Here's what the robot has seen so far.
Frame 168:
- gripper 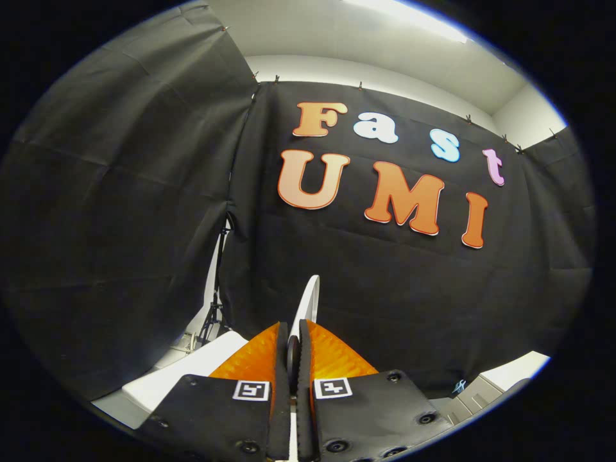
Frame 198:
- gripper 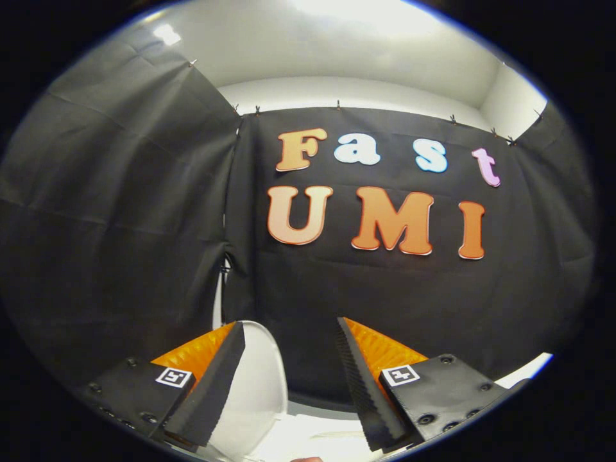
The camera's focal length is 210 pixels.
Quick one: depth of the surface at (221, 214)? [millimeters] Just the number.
1158

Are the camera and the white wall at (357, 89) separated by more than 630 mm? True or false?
true

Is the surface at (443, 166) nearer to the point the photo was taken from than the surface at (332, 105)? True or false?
true

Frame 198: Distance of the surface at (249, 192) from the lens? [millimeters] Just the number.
1190

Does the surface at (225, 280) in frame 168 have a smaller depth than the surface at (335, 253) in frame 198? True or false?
false

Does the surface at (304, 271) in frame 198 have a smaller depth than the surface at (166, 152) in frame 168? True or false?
false

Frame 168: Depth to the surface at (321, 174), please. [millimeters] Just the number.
1020

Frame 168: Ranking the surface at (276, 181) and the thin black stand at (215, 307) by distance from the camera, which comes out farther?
thin black stand at (215, 307)

